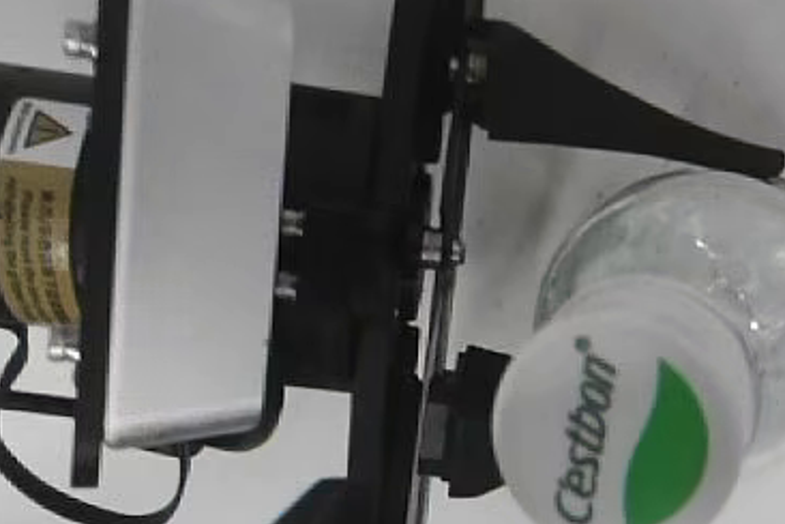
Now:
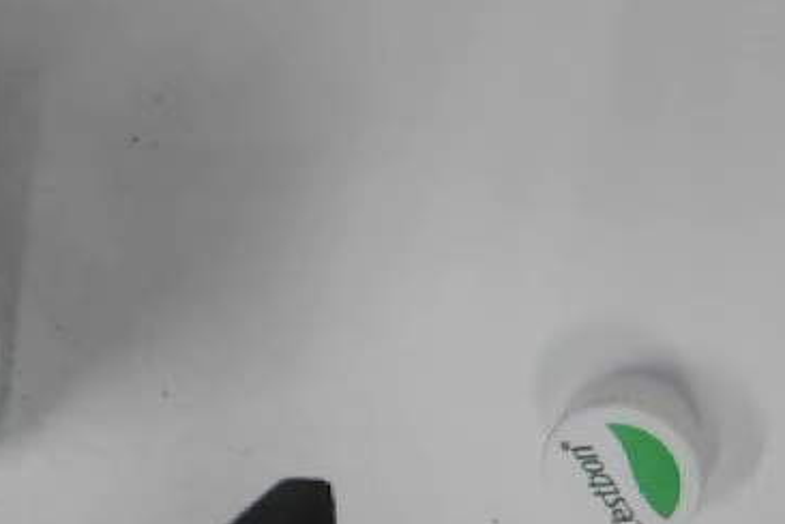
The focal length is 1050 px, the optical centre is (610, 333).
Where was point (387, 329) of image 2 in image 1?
out of view
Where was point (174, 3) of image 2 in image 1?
out of view
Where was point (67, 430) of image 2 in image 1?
out of view
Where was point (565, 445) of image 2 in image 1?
out of view
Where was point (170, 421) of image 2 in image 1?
out of view
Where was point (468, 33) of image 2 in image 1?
out of view
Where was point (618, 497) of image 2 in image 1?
out of view
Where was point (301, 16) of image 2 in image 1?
out of view
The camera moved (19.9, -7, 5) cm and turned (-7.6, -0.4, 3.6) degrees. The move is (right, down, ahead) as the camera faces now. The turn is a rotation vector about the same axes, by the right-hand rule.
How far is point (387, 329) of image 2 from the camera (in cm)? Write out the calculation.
Match in image 1: out of view, so can't triangulate
Estimated depth ~ 21.5 cm
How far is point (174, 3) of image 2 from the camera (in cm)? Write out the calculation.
Match in image 1: out of view, so can't triangulate
Estimated depth ~ 20.1 cm
